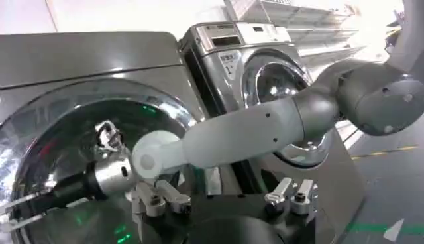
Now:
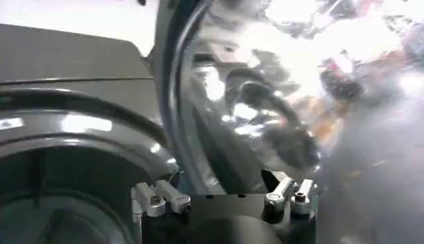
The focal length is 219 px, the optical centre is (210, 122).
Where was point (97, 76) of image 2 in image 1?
[136, 67]
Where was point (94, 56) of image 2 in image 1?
[135, 49]
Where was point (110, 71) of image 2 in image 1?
[146, 62]
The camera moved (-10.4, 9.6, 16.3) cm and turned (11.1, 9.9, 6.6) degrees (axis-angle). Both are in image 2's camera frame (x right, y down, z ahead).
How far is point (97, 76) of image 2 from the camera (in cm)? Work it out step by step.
In image 1: (136, 67)
Lens distortion: small
With the camera's turn undone = (136, 67) rotated by (-11.1, -9.9, -6.6) degrees = (90, 119)
Shift in y = 119 - 76 = 43 px
Pixels from centre = 119 - 122 = -3 px
Depth = (focal length × move down - pixels from centre × move ahead) / shift = (219 × 9.6 - (-3) × 16.3) / 43 = (2102.4 - (-48.9)) / 43 = 2151.3 / 43 = 50.0 cm
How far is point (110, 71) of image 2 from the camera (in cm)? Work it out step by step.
In image 1: (146, 62)
Lens distortion: small
With the camera's turn undone = (146, 62) rotated by (-11.1, -9.9, -6.6) degrees = (101, 113)
Shift in y = 113 - 71 = 42 px
Pixels from centre = 113 - 122 = -9 px
Depth = (focal length × move down - pixels from centre × move ahead) / shift = (219 × 9.6 - (-9) × 16.3) / 42 = (2102.4 - (-146.7)) / 42 = 2249.1 / 42 = 53.5 cm
